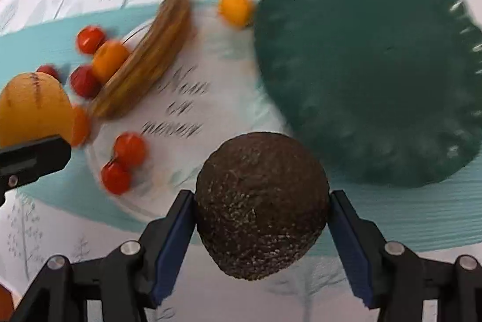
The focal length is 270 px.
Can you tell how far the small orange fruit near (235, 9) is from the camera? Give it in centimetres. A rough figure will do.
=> 22cm
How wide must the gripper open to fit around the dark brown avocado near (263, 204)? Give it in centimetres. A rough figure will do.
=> 6cm
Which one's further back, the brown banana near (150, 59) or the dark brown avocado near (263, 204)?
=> The brown banana
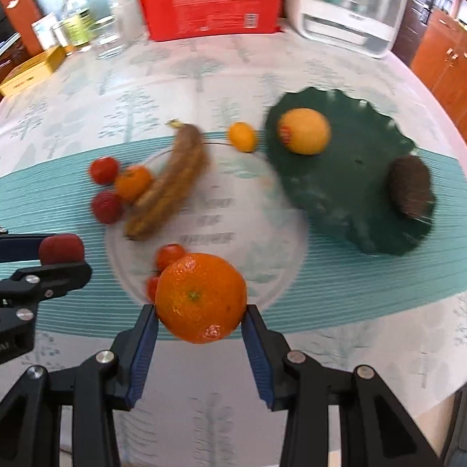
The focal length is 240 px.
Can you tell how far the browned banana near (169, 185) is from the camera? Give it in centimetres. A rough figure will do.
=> 21cm
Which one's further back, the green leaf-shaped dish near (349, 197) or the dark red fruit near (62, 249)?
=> The green leaf-shaped dish
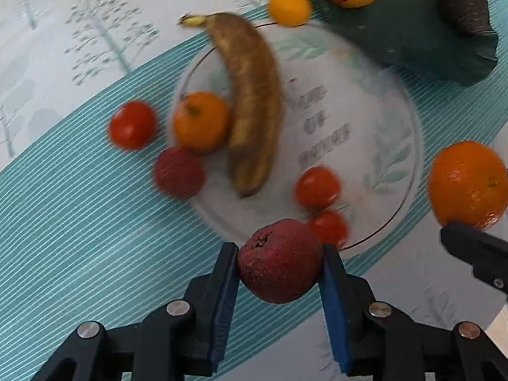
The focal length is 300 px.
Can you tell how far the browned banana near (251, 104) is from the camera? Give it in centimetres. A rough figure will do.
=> 19cm
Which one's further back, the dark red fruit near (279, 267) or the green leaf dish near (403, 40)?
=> The green leaf dish
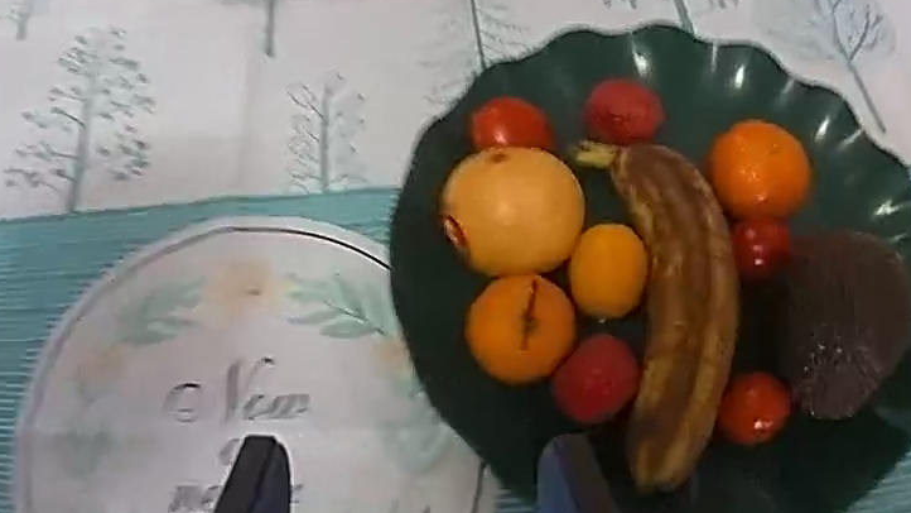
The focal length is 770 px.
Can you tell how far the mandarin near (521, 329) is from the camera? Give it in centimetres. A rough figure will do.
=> 27cm
